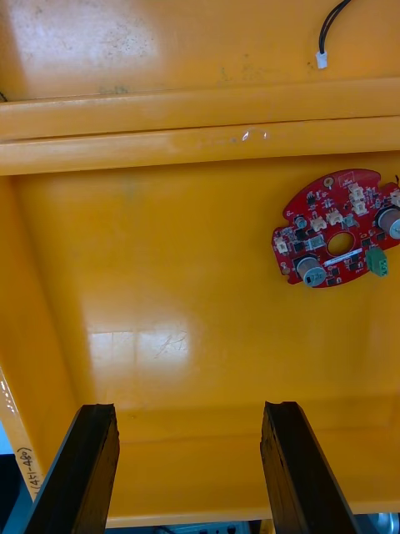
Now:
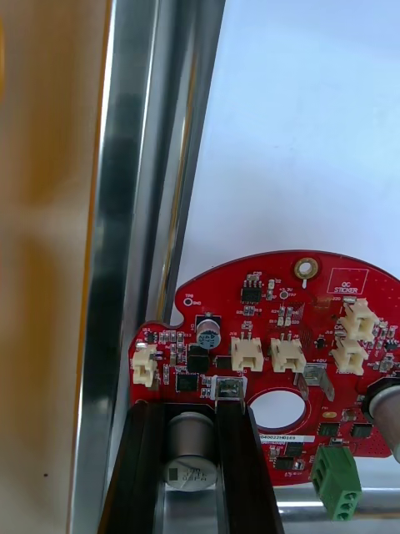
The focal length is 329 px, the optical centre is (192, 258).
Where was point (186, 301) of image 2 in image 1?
moved
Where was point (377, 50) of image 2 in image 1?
out of view
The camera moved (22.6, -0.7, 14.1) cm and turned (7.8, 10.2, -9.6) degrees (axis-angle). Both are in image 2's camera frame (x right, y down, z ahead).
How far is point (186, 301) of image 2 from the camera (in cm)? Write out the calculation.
Same point in image 1: it moved, so can't triangulate
Depth by eye: about 9.6 cm
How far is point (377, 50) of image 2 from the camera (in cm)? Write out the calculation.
Same point in image 1: out of view, so can't triangulate
Depth by eye: about 10.8 cm
